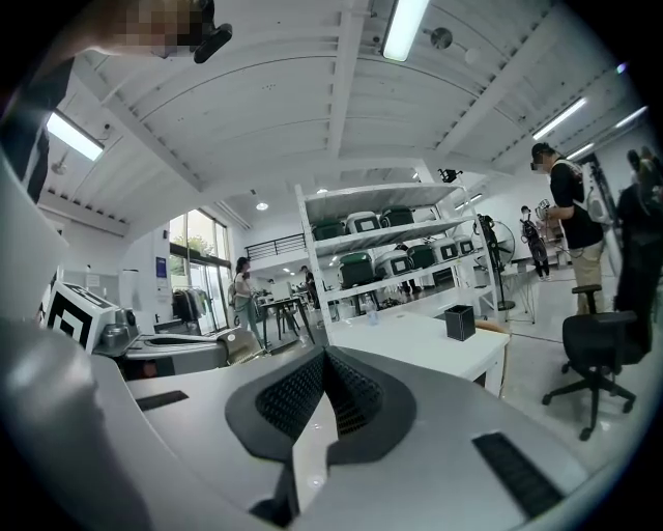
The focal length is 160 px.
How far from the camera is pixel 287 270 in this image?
6463 millimetres

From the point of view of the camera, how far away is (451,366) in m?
0.367

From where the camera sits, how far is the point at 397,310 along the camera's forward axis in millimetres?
1584

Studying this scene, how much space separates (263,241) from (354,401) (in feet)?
23.415

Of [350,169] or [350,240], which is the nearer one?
[350,240]

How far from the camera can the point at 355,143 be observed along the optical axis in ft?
5.962

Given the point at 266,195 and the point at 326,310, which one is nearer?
the point at 326,310

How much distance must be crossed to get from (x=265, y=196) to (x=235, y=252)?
2632 mm

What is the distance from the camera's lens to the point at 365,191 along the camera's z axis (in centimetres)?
129.4

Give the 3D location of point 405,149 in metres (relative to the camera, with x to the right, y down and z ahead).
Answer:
(1.201, -1.851, 1.948)

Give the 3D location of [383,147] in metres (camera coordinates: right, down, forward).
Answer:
(0.823, -1.798, 1.917)

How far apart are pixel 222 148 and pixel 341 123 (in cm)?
136.6

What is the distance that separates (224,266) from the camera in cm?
544.9

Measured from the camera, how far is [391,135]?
5.632 feet

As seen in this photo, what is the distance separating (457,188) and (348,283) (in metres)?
1.781

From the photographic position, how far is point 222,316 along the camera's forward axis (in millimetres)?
4656

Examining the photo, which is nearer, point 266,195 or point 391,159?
point 391,159
